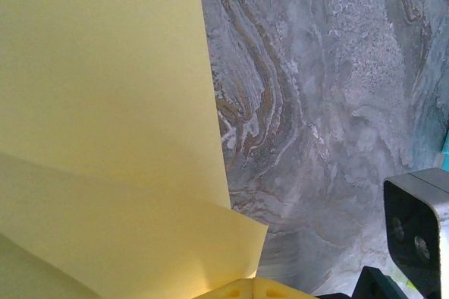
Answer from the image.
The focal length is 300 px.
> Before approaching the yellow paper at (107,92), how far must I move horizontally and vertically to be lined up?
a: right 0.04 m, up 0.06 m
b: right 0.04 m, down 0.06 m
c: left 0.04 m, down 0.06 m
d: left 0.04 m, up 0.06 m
d
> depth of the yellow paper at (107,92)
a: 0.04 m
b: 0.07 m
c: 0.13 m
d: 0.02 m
b
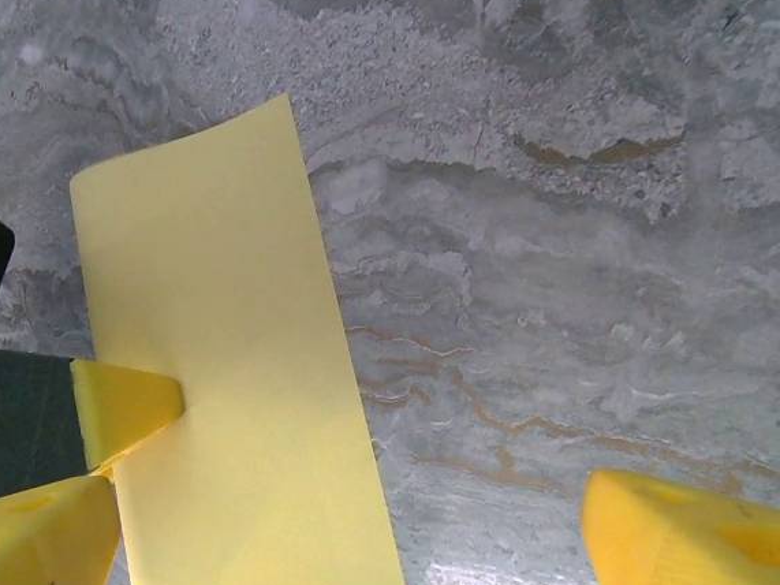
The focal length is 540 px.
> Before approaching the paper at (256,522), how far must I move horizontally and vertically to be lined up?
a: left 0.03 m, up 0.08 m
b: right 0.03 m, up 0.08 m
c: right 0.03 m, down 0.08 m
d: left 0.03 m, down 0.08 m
d
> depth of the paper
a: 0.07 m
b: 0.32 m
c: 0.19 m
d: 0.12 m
c
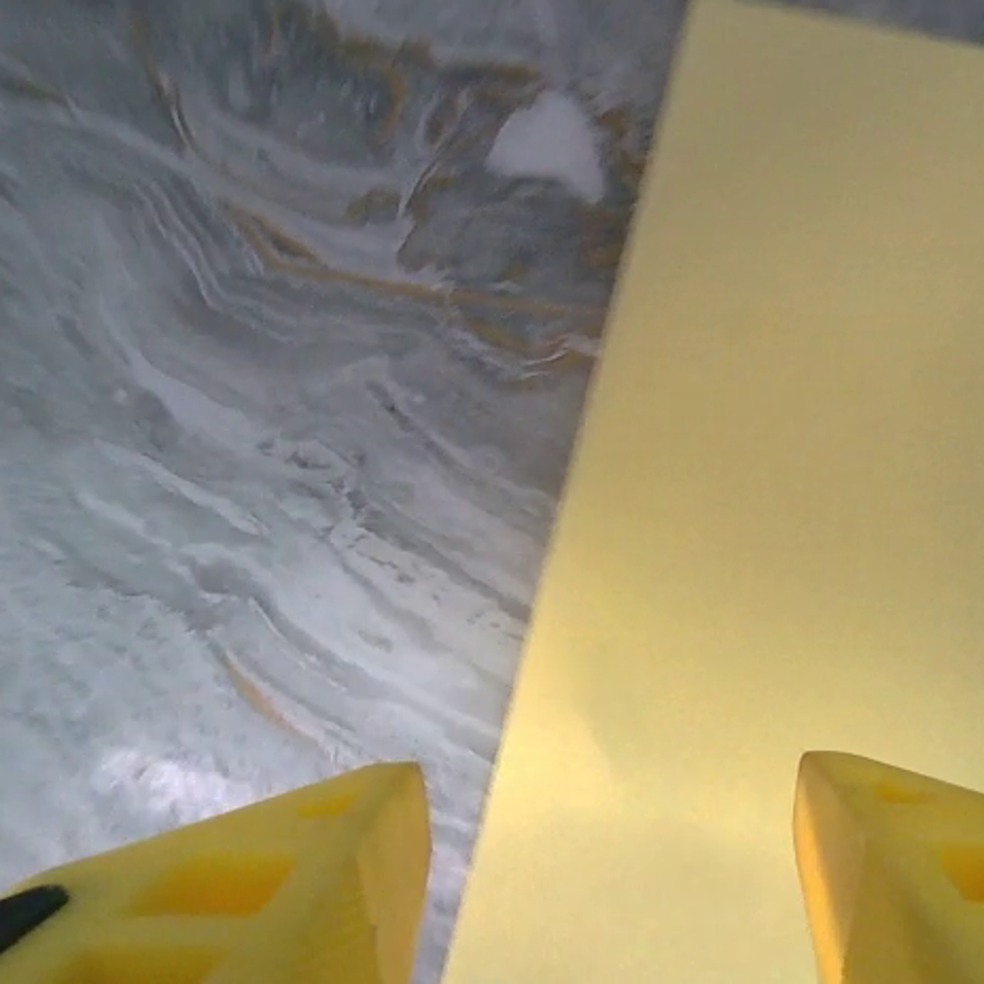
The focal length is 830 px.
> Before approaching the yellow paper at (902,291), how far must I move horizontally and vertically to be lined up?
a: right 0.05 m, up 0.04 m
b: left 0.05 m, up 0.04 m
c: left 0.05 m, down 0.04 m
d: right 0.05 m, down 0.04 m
a
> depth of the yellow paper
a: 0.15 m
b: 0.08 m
a
